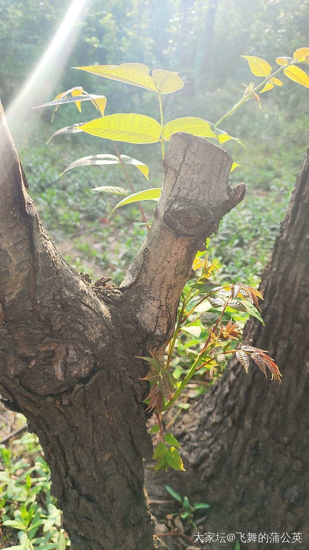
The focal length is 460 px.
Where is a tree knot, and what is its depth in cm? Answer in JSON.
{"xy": [190, 218], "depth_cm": 44.7}
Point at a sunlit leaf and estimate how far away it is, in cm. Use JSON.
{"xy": [109, 161], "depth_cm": 51.6}
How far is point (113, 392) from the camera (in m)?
0.504
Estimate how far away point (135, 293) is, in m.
0.505
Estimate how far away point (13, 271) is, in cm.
39.7
